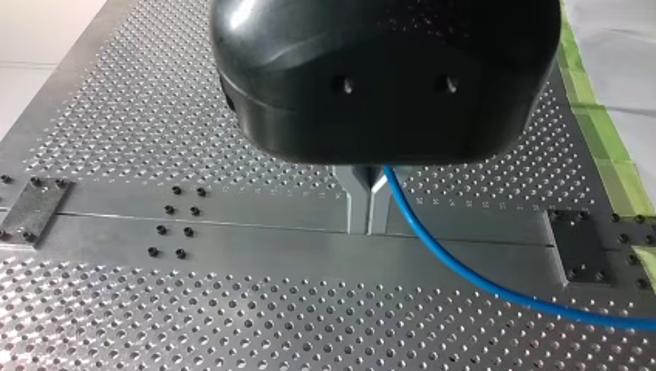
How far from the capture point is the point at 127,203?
0.561 meters

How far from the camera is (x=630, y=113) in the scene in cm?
69.3

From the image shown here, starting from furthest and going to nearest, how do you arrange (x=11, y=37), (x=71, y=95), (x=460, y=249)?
(x=11, y=37)
(x=71, y=95)
(x=460, y=249)

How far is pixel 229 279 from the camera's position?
50.1 centimetres

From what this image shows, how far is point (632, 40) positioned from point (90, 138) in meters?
0.901

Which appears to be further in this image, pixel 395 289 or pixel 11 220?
pixel 11 220

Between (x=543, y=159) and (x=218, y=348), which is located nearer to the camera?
(x=218, y=348)

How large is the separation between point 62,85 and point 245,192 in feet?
1.185

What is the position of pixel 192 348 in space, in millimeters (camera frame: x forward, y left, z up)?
(451, 134, -142)

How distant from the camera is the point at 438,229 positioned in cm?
54.7

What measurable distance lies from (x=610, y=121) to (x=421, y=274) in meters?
0.400

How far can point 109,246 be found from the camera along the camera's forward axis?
0.520m

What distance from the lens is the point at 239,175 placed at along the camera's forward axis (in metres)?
0.594

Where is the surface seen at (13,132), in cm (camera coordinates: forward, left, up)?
(63.7, 43.3, 9.2)

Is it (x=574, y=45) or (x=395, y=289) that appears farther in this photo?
(x=574, y=45)

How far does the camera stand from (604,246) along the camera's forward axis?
53.5cm

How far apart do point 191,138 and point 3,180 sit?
8.95 inches

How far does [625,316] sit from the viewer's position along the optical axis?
18.93 inches

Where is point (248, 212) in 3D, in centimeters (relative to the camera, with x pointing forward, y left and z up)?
(55.6, 10.1, -1.5)

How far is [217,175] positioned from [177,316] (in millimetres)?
193

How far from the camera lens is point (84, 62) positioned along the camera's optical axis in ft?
2.439

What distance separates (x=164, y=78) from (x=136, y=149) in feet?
0.516

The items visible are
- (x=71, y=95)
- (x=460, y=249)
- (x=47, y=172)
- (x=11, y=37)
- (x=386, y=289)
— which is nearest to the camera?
(x=386, y=289)
